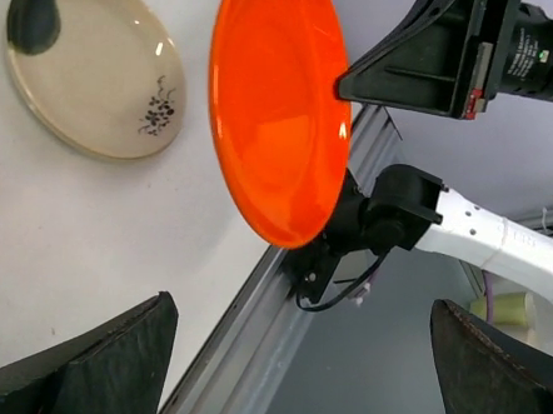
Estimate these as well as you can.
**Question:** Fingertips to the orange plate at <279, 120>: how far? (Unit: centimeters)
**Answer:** 15.1

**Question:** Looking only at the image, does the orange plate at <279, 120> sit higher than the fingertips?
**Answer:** yes

